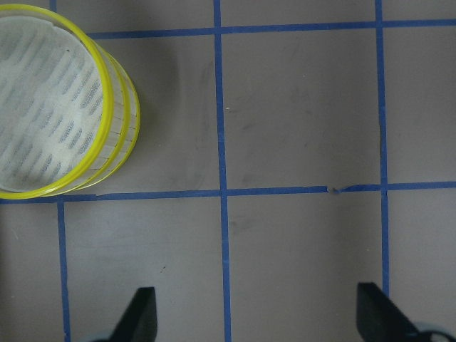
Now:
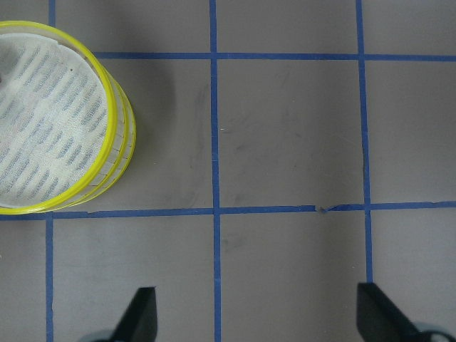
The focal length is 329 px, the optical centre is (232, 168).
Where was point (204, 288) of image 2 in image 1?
[213, 269]
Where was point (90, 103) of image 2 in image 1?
[88, 86]
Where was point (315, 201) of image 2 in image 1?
[328, 181]
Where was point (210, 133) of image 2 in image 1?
[215, 113]
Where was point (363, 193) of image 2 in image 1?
[379, 172]
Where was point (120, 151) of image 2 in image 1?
[120, 134]
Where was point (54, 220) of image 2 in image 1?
[65, 203]
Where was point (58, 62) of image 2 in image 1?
[55, 45]
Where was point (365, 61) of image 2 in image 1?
[384, 29]
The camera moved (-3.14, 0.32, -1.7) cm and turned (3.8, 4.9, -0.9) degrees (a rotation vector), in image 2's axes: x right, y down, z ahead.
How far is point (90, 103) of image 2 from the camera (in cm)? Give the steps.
Same point in image 1: (88, 86)
Lens distortion: small
Corrected for the turn = (88, 86) rotated by (-3.8, -4.9, 0.9) degrees = (57, 103)
Parallax in x = 57 - 90 = -33 px
Pixels from centre = 57 - 232 = -175 px
Depth = (focal length * move right - pixels from centre * move ahead) / parallax = (329 * (-3.14) - (-175) * (-1.7)) / (-33) = (-1033.06 - 297.5) / (-33) = -1330.56 / (-33) = 40.3 cm
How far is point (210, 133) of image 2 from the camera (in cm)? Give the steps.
Same point in image 1: (215, 113)
Lens distortion: small
Corrected for the turn = (215, 113) rotated by (-3.8, -4.9, 0.9) degrees = (188, 134)
Parallax in x = 188 - 210 = -22 px
Pixels from centre = 188 - 232 = -44 px
Depth = (focal length * move right - pixels from centre * move ahead) / parallax = (329 * (-3.14) - (-44) * (-1.7)) / (-22) = (-1033.06 - 74.8) / (-22) = -1107.86 / (-22) = 50.4 cm
